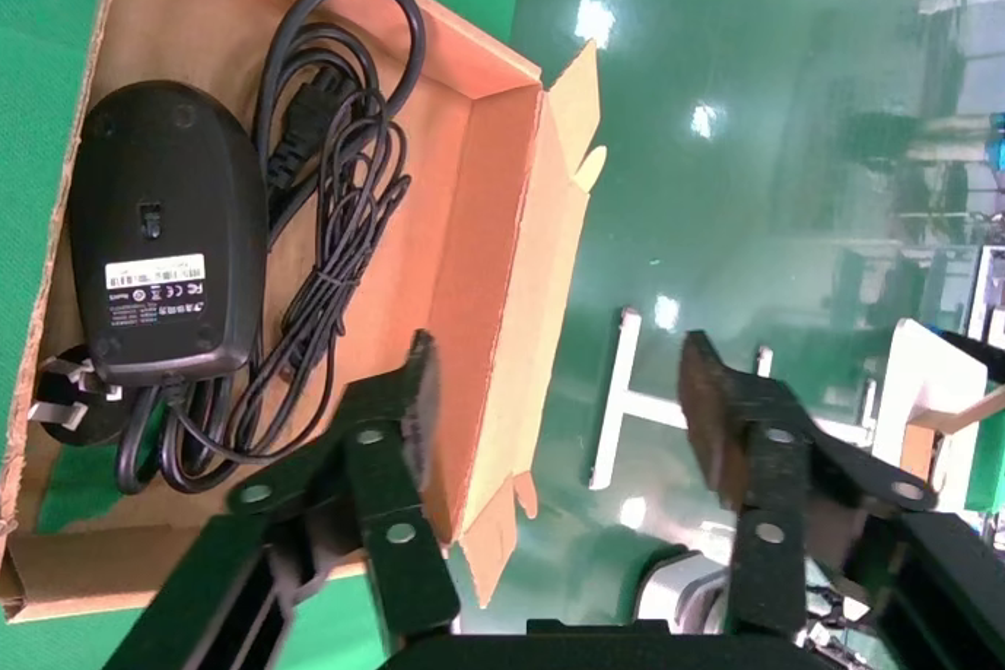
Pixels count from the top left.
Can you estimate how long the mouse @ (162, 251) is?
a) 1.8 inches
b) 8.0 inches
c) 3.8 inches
c
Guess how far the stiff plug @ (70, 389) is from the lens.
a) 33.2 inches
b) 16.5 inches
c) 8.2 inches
c
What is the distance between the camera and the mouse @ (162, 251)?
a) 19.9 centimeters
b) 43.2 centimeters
a
